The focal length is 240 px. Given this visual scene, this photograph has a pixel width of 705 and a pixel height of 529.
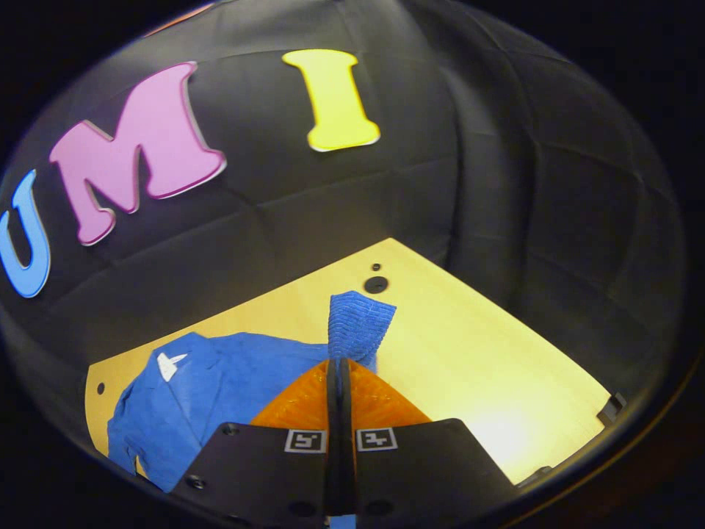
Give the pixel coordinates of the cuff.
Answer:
[360,322]

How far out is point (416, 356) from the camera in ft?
1.113

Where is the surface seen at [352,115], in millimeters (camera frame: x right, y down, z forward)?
(7, -332, 375)

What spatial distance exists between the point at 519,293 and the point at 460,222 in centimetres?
37.8

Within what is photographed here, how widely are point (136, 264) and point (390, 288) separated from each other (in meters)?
0.552

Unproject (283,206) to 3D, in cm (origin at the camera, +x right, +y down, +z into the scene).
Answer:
(-13.6, -13.1, 43.9)

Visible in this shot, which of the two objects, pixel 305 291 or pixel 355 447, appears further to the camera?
pixel 305 291

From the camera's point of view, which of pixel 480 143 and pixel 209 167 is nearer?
pixel 209 167

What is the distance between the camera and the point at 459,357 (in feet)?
1.045

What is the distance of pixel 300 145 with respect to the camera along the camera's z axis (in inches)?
14.77

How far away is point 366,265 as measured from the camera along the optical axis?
0.573 metres

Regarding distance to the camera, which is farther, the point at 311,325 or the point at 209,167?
the point at 311,325

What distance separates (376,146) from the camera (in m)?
0.444

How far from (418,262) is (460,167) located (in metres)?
0.362

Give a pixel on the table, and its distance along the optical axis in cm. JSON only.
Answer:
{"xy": [495, 353], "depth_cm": 30.4}

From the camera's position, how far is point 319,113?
34.6 cm

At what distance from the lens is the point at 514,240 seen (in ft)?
2.068

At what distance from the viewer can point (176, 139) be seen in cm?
25.1

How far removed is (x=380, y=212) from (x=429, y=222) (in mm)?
196
